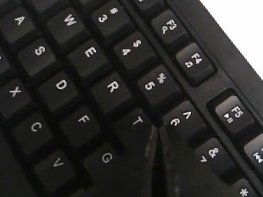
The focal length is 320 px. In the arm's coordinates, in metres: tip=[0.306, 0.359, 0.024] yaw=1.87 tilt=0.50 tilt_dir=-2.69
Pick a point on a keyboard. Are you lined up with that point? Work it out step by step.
Keyboard: at (63, 49)
Going straight down, the gripper lands at: (159, 159)
Offset right in the picture ≈ -0.045 m
Offset up in the picture ≈ 0.047 m
Picture right, in the arm's axes = (cos(yaw), sin(yaw)) = (cos(1.87), sin(1.87)) = (-0.295, 0.956)
Picture up, in the arm's axes = (-sin(yaw), cos(yaw)) = (-0.956, -0.295)
Move = offset right × picture right + offset up × picture up = -0.045 × (-0.295, 0.956) + 0.047 × (-0.956, -0.295) = (-0.032, -0.057) m
Target = tip + move = (0.306, 0.359) + (-0.032, -0.057) = (0.274, 0.302) m
Distance to move = √((-0.032)² + (-0.057)²) = 0.065 m
Lined up (within 0.02 m)? 0.065 ≥ 0.02, so no
